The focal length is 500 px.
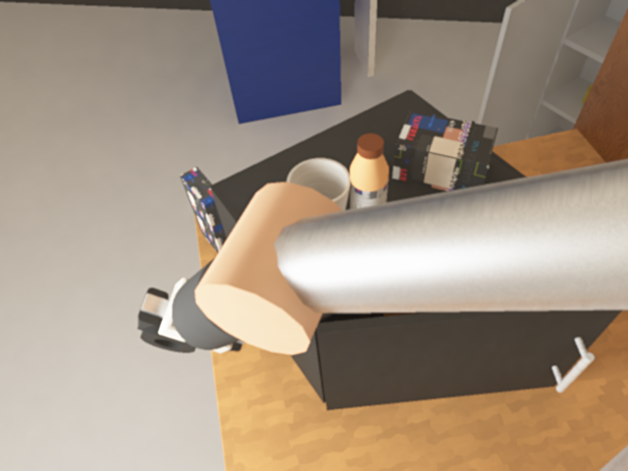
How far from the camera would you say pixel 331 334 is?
23.11 inches

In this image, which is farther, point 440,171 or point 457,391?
point 457,391

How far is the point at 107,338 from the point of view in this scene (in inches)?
71.03

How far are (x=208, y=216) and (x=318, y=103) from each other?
1726mm

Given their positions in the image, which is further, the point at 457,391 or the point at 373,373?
the point at 457,391

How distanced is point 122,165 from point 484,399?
2.02 metres

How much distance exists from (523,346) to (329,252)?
0.48 meters

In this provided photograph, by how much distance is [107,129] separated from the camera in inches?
98.74

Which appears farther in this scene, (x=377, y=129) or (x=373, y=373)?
(x=377, y=129)

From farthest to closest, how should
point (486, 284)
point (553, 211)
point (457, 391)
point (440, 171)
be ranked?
point (457, 391) > point (440, 171) > point (486, 284) > point (553, 211)

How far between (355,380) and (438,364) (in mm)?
119

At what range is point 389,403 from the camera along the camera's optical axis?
2.630 ft

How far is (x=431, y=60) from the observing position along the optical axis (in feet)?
8.91

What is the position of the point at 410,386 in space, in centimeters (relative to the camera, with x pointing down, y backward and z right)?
(22.8, -74.6, 14.7)

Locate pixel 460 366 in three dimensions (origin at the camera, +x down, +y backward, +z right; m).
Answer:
(0.187, -0.699, 0.210)

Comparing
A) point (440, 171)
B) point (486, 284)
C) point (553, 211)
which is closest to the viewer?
point (553, 211)

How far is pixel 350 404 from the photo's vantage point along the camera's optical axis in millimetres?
790

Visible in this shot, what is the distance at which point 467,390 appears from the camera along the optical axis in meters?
0.78

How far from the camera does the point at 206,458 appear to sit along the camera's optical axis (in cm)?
153.2

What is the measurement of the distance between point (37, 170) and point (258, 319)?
2.40 meters

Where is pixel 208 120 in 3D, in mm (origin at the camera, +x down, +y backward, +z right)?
(-576, -2507, -524)

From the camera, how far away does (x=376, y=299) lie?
0.28 metres

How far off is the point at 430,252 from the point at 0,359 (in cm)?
196.4
